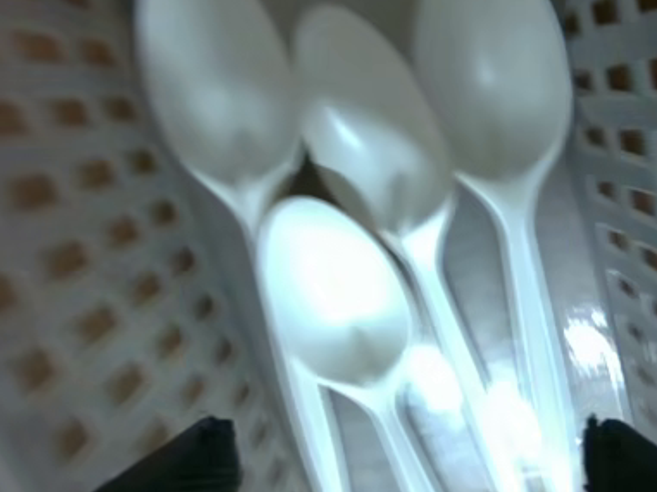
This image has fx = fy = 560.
> Relative to the gripper, how far over to the left or right is the white utensil handle located at x=421, y=484 in metres?
right 0.007
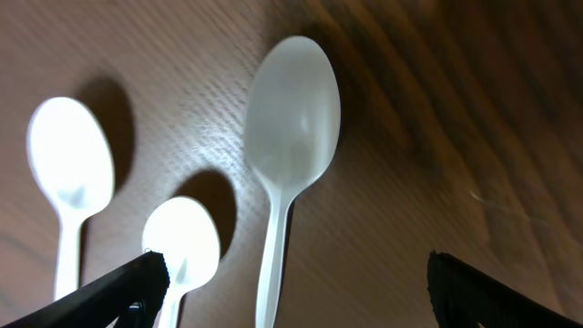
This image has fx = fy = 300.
> Relative to the gripper, how far over to the left or right is the white plastic spoon located at x=180, y=236 in metres?
left 0.056
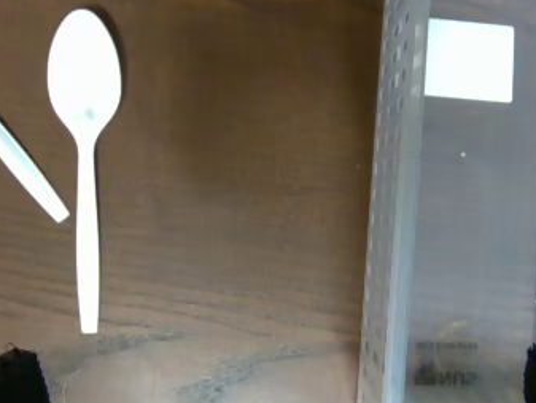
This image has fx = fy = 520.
> Relative to the gripper, how far over to the left or right is the white spoon located at x=86, y=86 in metres?
left 0.103
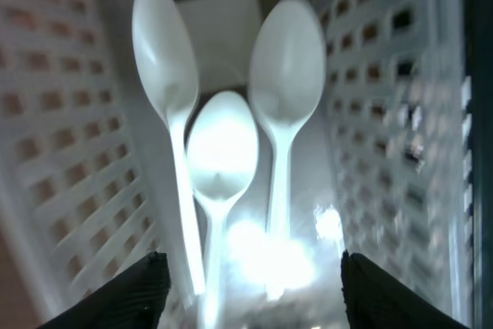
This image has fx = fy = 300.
> Relative to the gripper, how far over to the left or right is the white plastic spoon located at x=272, y=72 in metres?
right 0.011
